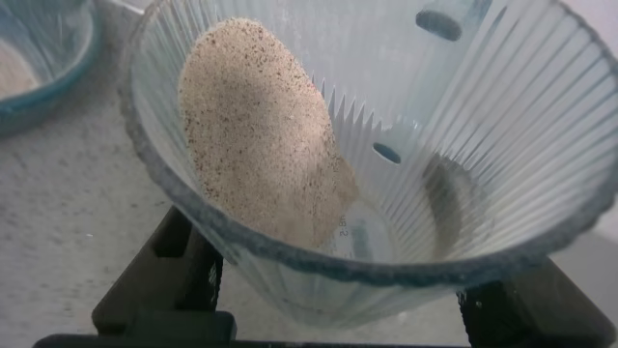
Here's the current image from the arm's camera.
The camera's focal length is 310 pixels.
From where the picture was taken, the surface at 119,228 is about 21.7 cm away.
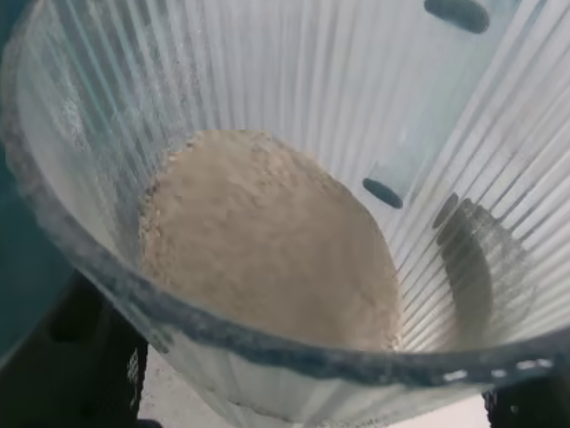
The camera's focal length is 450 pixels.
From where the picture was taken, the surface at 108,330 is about 7.7 cm away.
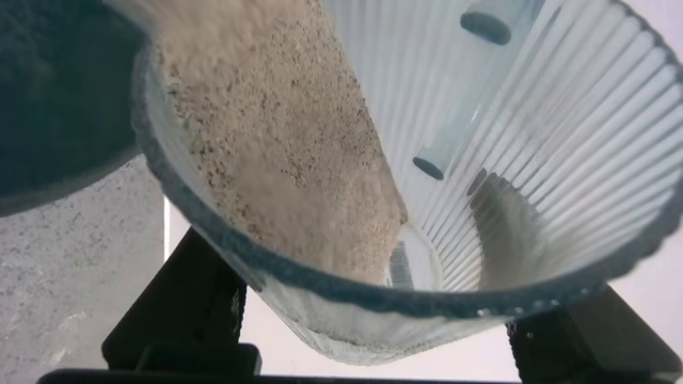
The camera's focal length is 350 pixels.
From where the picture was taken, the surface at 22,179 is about 7.7 cm away.
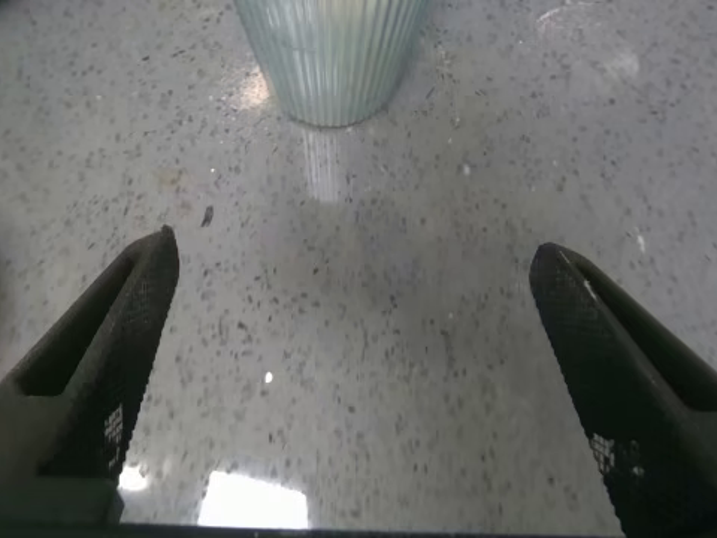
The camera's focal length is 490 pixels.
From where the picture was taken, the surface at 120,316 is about 8.6 cm away.
